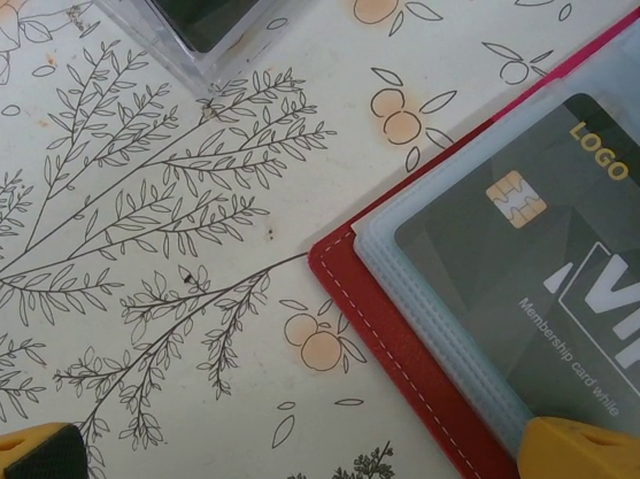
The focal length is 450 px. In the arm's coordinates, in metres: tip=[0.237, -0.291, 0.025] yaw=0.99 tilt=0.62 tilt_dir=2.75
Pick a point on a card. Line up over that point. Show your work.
Card: pixel (549, 263)
Spot straight below the gripper: (311, 427)
Gap right in the picture ≈ 0.055 m
Gap up in the picture ≈ 0.037 m
Picture right, in the arm's axes = (cos(yaw), sin(yaw)) = (cos(0.99), sin(0.99)) = (0.549, 0.836)
Picture up, in the arm's axes = (-sin(yaw), cos(yaw)) = (-0.836, 0.549)
Move = gap right × picture right + gap up × picture up = 0.055 × (0.549, 0.836) + 0.037 × (-0.836, 0.549) = (-0.001, 0.066) m
Target = tip + move = (0.237, -0.291) + (-0.001, 0.066) = (0.236, -0.225) m
Distance to move = √((-0.001)² + 0.066²) = 0.066 m
Lined up to begin with (within 0.02 m)? 0.066 ≥ 0.02, so no
